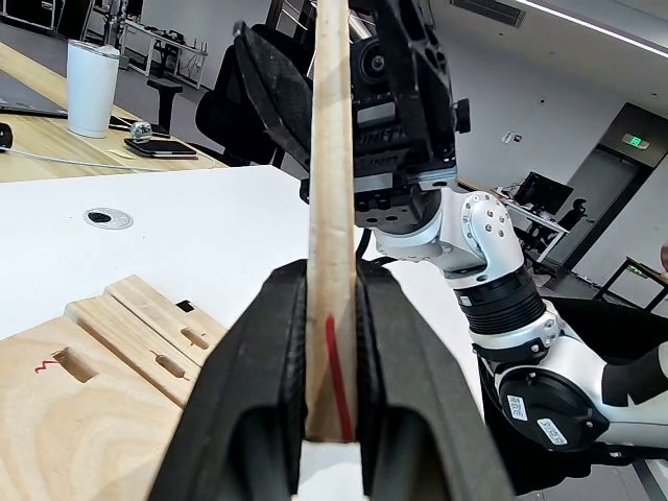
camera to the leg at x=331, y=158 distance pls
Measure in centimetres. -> 8.6 centimetres
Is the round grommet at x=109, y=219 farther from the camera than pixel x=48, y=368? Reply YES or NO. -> YES
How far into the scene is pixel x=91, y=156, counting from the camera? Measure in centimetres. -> 60.2 centimetres
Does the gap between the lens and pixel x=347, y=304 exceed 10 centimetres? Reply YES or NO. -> NO
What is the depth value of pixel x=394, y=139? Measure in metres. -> 0.171 metres
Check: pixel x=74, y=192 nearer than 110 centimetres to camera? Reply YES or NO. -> YES
